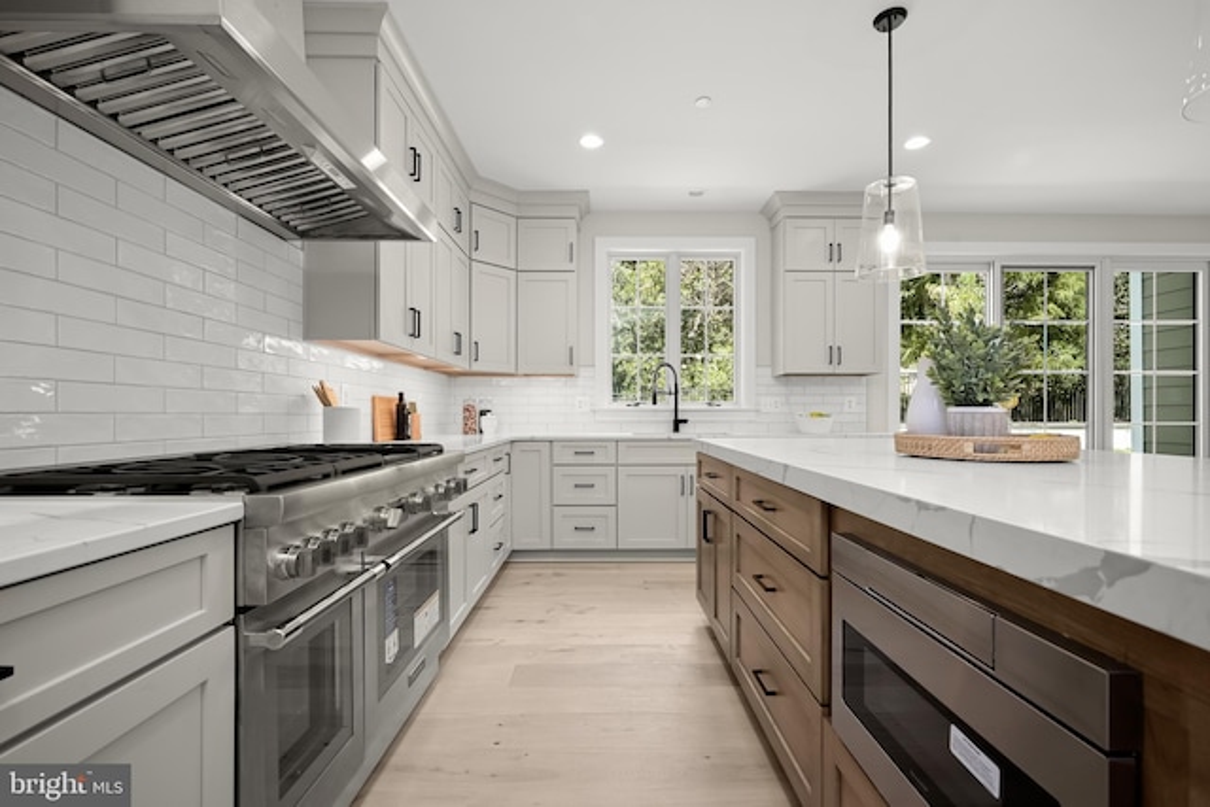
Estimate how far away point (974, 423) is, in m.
1.499
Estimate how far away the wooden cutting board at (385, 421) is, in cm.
324.6
